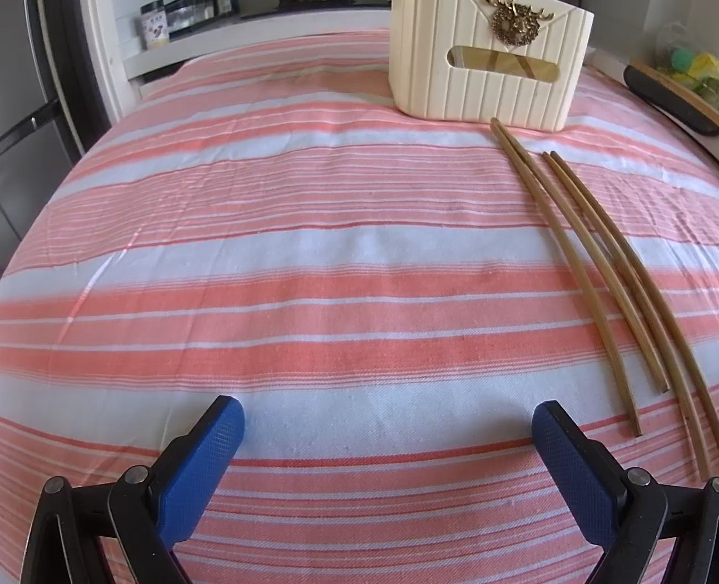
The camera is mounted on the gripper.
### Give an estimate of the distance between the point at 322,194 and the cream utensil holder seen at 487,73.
169 mm

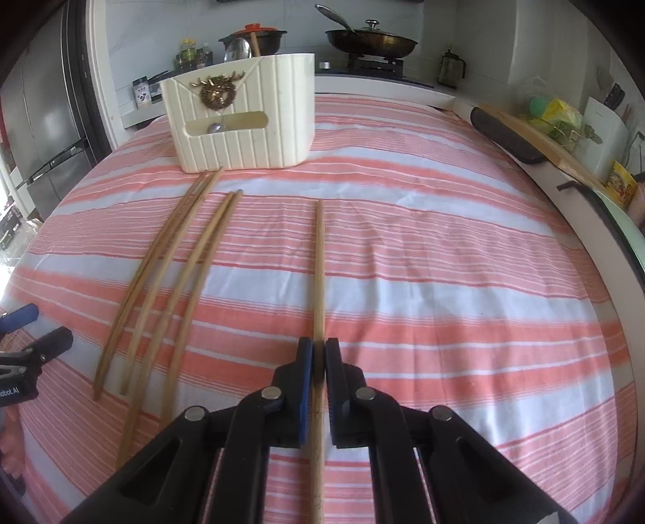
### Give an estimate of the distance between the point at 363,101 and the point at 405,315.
548 mm

